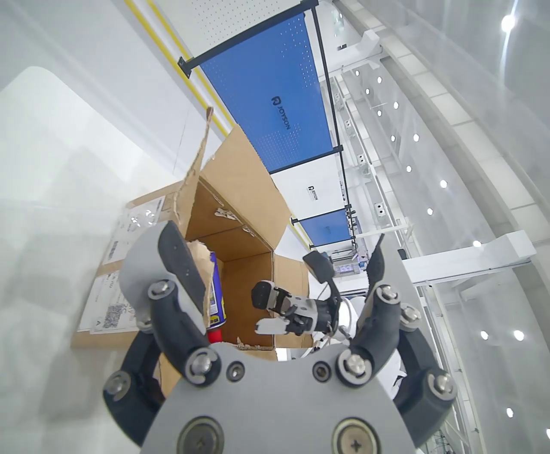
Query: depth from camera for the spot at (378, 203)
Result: around 6518 millimeters
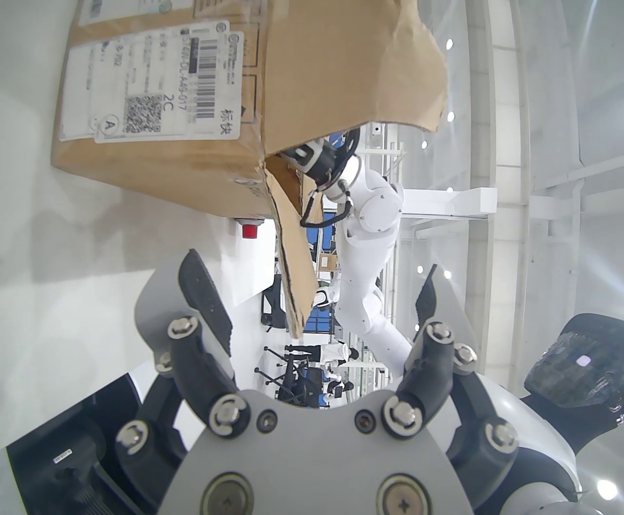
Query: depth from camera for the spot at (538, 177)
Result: around 4344 millimeters
